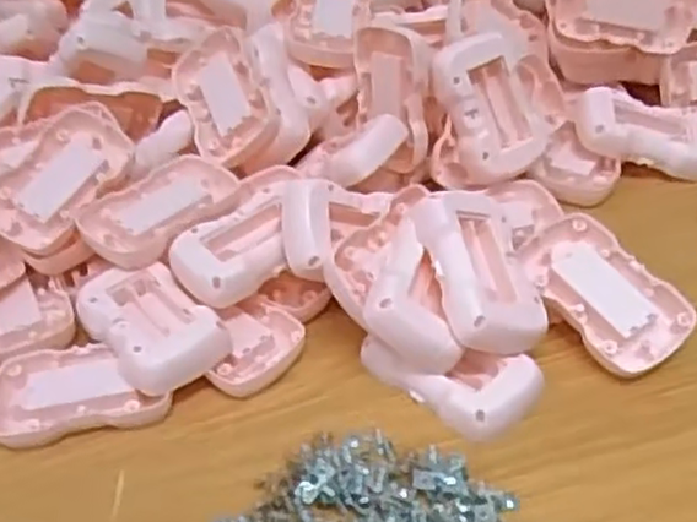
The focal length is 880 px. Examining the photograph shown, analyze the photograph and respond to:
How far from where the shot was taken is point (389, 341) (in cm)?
41.7

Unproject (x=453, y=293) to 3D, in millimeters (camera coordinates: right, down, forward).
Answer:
(50, 15, 418)

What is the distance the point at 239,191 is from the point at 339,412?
0.149 metres

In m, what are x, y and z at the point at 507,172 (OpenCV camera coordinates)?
(0.097, -0.054, 0.540)

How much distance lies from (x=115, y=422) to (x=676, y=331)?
283 mm

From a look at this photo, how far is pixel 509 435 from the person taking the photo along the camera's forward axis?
40.9cm

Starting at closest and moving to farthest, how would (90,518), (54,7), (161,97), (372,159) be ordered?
1. (90,518)
2. (372,159)
3. (161,97)
4. (54,7)

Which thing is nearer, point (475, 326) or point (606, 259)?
point (475, 326)

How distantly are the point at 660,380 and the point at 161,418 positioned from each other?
0.247 metres

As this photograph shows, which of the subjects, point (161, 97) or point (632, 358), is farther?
point (161, 97)

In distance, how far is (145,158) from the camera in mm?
527

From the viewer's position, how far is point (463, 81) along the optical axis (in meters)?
0.524

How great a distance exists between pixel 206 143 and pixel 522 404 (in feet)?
0.850

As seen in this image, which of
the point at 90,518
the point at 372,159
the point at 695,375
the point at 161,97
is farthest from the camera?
the point at 161,97

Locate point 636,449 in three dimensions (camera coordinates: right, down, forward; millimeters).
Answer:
(132, 86, 407)

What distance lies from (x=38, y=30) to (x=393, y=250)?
35.0 cm

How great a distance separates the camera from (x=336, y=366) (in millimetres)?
455

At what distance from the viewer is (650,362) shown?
442mm

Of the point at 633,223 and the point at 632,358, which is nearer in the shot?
the point at 632,358

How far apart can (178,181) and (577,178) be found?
24.9cm

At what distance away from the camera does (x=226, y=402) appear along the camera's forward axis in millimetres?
440

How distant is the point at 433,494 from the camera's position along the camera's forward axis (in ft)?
1.256

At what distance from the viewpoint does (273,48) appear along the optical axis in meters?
0.572
